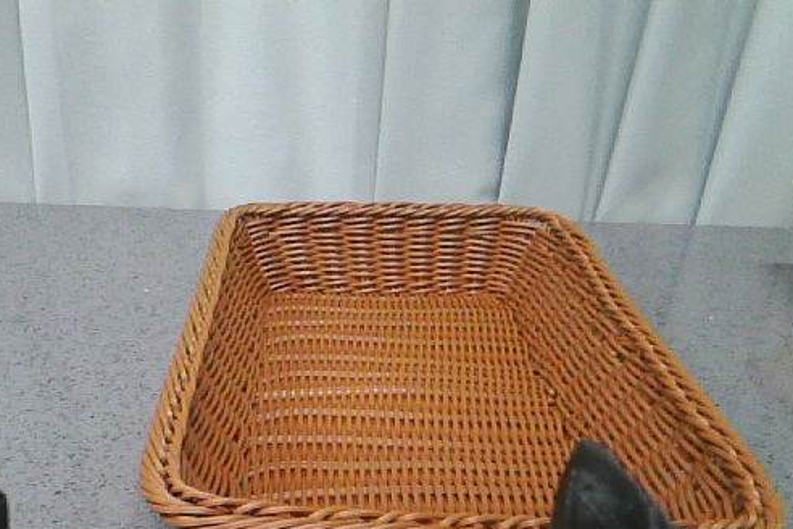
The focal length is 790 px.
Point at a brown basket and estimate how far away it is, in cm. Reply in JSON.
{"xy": [445, 387], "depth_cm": 46.0}
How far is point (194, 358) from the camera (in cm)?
37.1
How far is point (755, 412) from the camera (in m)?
0.47
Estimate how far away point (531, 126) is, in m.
0.69
